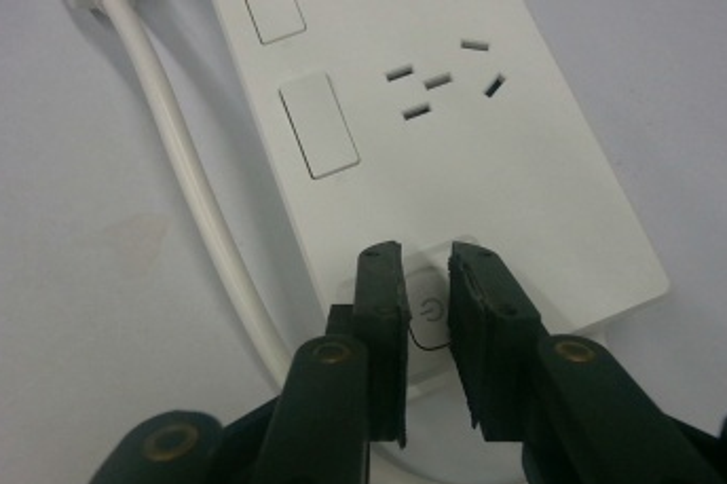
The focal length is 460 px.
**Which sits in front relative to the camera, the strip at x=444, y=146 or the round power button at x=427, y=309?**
The round power button.

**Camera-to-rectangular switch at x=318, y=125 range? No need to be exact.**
12 centimetres.

